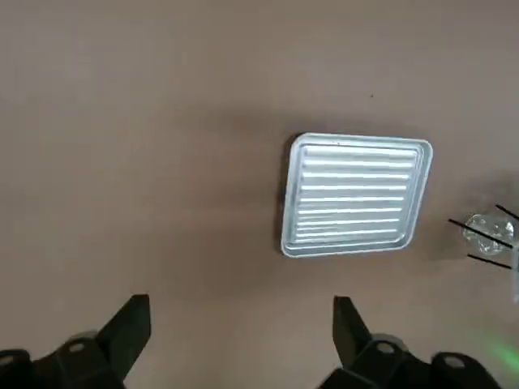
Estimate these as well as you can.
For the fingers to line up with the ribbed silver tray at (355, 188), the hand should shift 0.157m to the right.
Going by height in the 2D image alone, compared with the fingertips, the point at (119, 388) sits lower.
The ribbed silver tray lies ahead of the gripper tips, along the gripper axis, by 0.367m.
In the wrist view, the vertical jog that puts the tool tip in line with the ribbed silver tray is 0.022m up.
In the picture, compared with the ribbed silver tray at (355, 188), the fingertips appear lower.
